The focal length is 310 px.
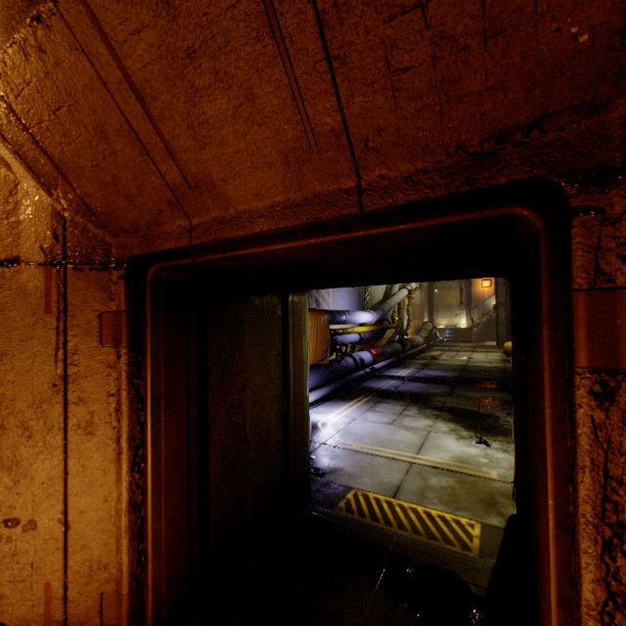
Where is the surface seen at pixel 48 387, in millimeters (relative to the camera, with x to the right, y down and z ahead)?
(-1469, 415, 1737)

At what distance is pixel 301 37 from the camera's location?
86cm

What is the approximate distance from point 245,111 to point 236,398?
6.65 feet

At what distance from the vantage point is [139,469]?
181 centimetres

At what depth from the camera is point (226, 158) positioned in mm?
1193

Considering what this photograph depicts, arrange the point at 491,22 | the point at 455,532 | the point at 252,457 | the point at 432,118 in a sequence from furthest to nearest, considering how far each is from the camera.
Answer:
the point at 455,532 → the point at 252,457 → the point at 432,118 → the point at 491,22

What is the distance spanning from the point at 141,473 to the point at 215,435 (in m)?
0.56

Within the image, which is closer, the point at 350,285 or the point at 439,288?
the point at 350,285

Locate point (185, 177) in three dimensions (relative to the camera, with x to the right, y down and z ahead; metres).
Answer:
(-0.54, -0.57, 1.32)

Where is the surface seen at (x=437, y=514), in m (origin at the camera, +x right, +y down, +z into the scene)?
(1.33, 2.15, 3.33)

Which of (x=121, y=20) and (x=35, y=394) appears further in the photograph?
(x=35, y=394)

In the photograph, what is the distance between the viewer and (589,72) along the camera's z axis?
71 cm

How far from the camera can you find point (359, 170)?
1.04m

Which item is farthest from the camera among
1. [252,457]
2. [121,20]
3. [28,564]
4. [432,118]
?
[252,457]

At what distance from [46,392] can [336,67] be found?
210 cm

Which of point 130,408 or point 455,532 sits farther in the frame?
point 455,532

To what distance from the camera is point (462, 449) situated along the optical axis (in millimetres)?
5043

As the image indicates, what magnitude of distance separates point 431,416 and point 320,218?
6695 mm

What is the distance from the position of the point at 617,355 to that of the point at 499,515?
3566mm

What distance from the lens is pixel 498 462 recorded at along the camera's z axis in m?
4.58

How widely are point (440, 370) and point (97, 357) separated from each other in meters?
12.8

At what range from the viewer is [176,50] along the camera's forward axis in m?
1.00

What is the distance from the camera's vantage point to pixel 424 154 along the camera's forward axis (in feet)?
3.09
